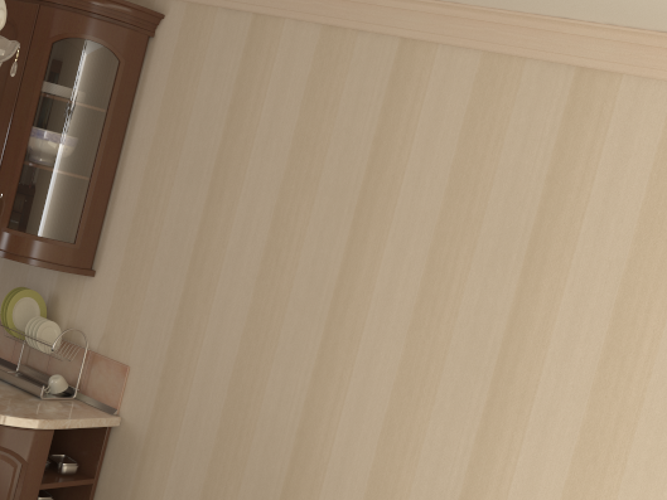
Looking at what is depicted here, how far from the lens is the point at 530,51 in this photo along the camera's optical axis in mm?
3372

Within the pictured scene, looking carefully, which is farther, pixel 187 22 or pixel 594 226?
pixel 187 22

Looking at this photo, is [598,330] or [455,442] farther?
[455,442]

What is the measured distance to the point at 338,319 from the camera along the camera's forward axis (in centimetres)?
366

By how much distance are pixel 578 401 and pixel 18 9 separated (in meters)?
2.50

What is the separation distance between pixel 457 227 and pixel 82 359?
64.0 inches

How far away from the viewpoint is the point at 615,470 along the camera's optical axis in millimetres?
3112

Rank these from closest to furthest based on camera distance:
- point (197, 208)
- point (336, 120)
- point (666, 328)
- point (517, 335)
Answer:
point (666, 328) → point (517, 335) → point (336, 120) → point (197, 208)

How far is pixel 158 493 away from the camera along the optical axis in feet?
13.1

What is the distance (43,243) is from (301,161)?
1050 mm

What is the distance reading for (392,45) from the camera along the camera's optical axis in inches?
144

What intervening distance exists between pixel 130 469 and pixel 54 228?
3.04ft

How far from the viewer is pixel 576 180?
3.26 m

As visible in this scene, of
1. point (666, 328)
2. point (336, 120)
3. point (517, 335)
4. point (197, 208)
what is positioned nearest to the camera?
point (666, 328)

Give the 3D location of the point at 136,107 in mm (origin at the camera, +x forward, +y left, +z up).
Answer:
(4243, 740, 536)

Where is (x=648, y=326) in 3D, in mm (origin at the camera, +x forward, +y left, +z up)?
(3104, -882, -215)

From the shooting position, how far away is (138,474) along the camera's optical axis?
406cm

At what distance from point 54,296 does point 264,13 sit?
4.55 ft

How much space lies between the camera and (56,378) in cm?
418

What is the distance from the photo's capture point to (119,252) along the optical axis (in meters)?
4.22

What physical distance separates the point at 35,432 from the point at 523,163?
187 cm

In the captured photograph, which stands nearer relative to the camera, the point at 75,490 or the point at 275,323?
the point at 275,323

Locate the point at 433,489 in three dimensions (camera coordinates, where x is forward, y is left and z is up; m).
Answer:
(3.42, -0.31, -0.74)
